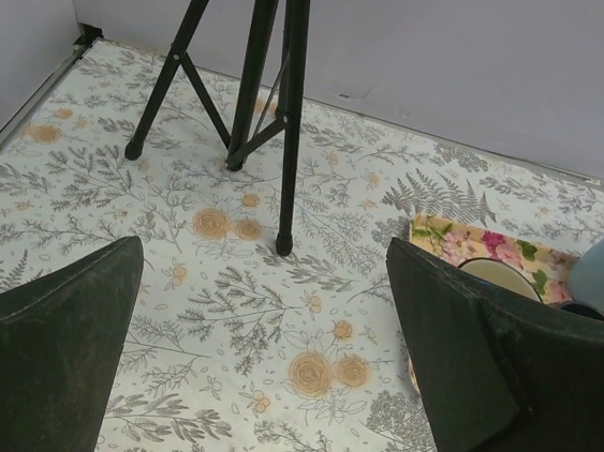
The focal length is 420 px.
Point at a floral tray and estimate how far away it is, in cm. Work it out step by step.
Location: (455, 242)
Edges: (410, 229), (566, 281)
Apparent size = sqrt((566 - 410)**2 + (281 - 229)**2) = 164 px
Physical size ~ 19.7 cm
Depth = focal length * physical size / apparent size = 420 * 19.7 / 164 = 50.5 cm
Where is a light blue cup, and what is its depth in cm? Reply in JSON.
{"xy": [593, 281], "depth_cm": 45.3}
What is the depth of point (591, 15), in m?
0.473
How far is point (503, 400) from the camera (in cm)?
7.8
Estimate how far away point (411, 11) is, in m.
0.510
